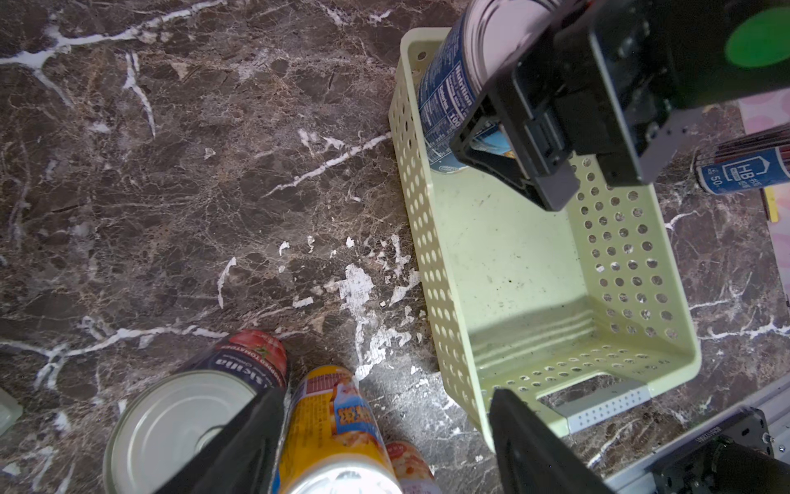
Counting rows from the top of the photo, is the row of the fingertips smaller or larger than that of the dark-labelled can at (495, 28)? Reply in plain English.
The row number is larger for the fingertips.

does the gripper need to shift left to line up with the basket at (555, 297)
No.

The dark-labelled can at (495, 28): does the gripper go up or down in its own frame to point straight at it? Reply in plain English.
In the gripper frame, the vertical direction toward the dark-labelled can at (495, 28) is up.

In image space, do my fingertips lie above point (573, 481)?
Yes.

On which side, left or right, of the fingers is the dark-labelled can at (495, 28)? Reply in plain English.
In the photo, the dark-labelled can at (495, 28) is found to the right of the gripper.

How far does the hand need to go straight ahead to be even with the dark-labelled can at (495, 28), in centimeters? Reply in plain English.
Only counting the approach direction, the dark-labelled can at (495, 28) is forward of the fingertip plane by 13.0 cm.

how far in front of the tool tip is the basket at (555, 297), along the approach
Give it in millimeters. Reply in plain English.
The gripper's remaining advance to be level with the basket at (555, 297) is 190 mm.

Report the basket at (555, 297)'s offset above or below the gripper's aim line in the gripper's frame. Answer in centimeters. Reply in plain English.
The TCP, moving up or down in the gripper's own frame to center on the basket at (555, 297), needs to go 10.0 cm down.

